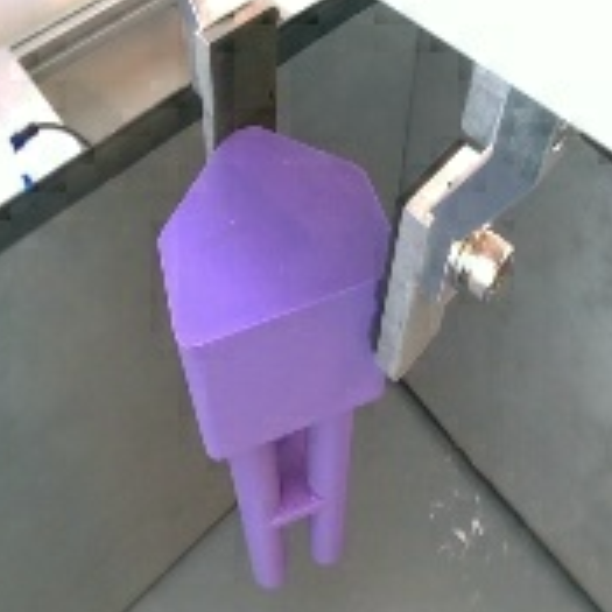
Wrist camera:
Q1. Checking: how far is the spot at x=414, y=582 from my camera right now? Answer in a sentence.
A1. The spot at x=414, y=582 is at a depth of 41.4 cm.

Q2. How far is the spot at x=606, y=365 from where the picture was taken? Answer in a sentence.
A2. The camera is separated from the spot at x=606, y=365 by 40.5 cm.

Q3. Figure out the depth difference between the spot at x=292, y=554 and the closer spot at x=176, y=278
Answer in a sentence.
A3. From the camera, the spot at x=292, y=554 is more distant than the spot at x=176, y=278 by 26.3 cm.

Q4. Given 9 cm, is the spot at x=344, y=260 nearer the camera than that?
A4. no

